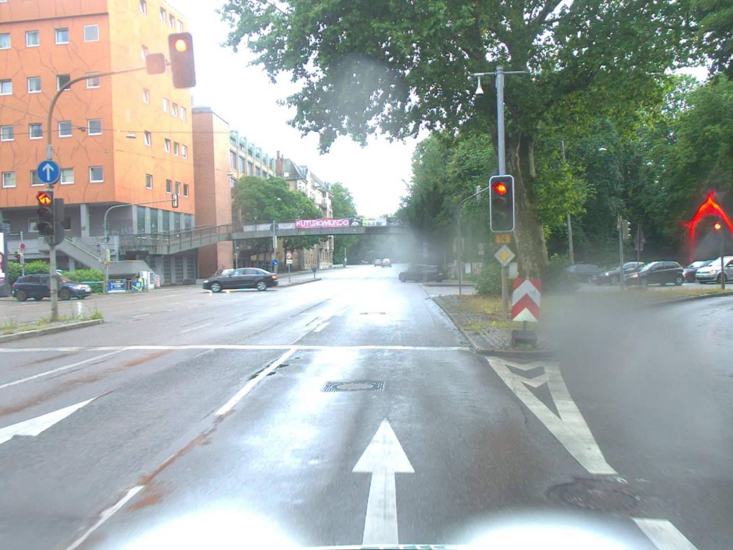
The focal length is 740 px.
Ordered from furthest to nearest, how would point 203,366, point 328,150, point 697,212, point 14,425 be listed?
point 697,212 → point 328,150 → point 203,366 → point 14,425

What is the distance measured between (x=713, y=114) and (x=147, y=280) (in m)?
51.0

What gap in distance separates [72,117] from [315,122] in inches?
1884

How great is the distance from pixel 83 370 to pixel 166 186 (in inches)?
2631

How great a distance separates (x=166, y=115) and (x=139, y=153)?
24.4 feet

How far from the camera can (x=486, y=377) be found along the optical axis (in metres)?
10.0

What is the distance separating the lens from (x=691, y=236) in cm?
6483

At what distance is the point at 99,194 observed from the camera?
65.5 m

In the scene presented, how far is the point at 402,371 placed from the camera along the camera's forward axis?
1057cm

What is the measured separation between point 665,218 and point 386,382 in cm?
6425

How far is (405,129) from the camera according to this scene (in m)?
36.3

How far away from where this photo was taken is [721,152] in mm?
14201

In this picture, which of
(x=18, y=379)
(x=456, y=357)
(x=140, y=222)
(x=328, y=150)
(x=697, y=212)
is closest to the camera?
(x=18, y=379)

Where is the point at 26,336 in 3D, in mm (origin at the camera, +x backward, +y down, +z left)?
(-16577, 1290, 7542)

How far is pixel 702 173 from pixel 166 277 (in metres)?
52.1

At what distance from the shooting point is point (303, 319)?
2137 centimetres

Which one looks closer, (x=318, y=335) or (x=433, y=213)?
(x=318, y=335)

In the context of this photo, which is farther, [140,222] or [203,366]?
[140,222]

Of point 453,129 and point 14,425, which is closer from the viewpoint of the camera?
point 14,425

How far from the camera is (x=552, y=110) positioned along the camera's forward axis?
29.9 metres

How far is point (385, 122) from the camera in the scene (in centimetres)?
2885

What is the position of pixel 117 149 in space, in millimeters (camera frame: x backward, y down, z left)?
(-65849, -10554, 21980)

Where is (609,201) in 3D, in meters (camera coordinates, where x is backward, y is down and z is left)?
(-64.57, -6.14, -21.32)
